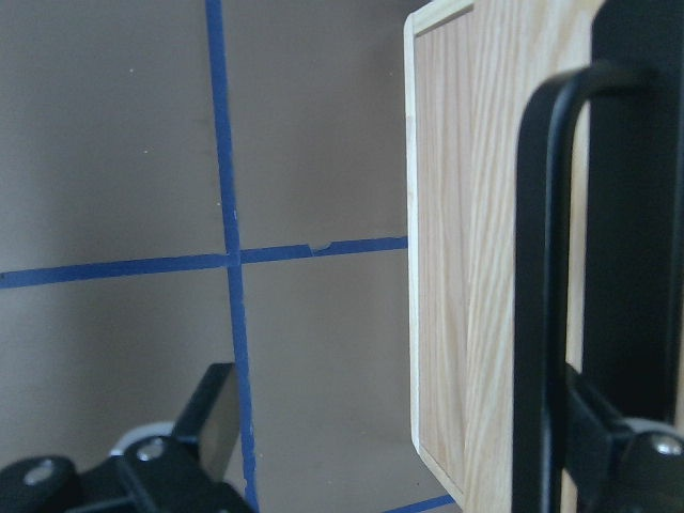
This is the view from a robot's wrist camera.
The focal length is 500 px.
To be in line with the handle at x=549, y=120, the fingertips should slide 0.036 metres to the right.
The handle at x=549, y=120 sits 0.119 metres from the camera.
